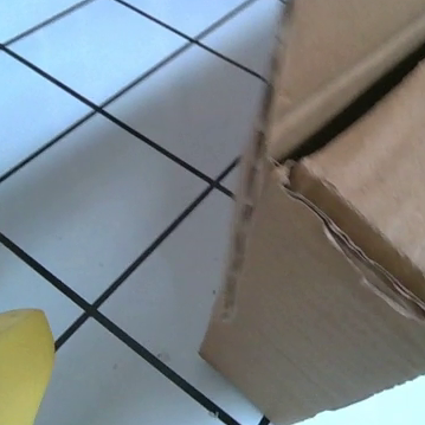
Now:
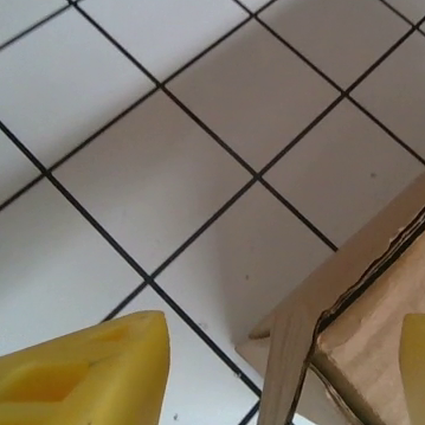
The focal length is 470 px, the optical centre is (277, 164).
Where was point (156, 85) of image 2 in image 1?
[94, 110]
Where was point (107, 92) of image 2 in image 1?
[37, 121]
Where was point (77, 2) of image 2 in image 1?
[6, 46]
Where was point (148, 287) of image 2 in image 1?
[90, 318]
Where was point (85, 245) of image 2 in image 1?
[9, 280]
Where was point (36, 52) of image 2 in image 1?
out of view
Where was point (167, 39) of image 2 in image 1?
[104, 69]
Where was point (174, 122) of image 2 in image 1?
[115, 142]
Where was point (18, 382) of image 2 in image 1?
on the gripper
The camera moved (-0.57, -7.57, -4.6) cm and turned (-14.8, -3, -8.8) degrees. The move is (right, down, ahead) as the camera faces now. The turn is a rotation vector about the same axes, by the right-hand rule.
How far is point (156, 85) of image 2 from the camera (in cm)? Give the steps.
Same point in image 1: (94, 110)
Lens distortion: small
Corrected for the turn = (94, 110) rotated by (14.8, 3, 8.8) degrees = (130, -45)
Shift in y = -45 - 85 = -130 px
Pixels from centre = -45 - 164 = -209 px
Depth = (focal length * move down - pixels from centre * move ahead) / shift = (470 * (-7.57) - (-209) * (-4.6)) / (-130) = (-3557.9 - 961.4) / (-130) = -4519.3 / (-130) = 34.8 cm
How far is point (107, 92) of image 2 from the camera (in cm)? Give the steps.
Same point in image 1: (37, 121)
Lens distortion: small
Corrected for the turn = (37, 121) rotated by (14.8, 3, 8.8) degrees = (71, -41)
Shift in y = -41 - 92 = -133 px
Pixels from centre = -41 - 164 = -205 px
Depth = (focal length * move down - pixels from centre * move ahead) / shift = (470 * (-7.57) - (-205) * (-4.6)) / (-133) = (-3557.9 - 943) / (-133) = -4500.9 / (-133) = 33.8 cm
